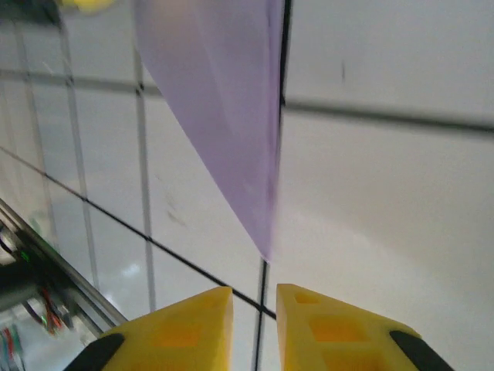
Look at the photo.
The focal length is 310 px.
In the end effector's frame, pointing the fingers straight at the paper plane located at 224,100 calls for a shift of 13 millimeters left and 46 millimeters up.
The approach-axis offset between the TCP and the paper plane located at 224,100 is 75 millimeters.
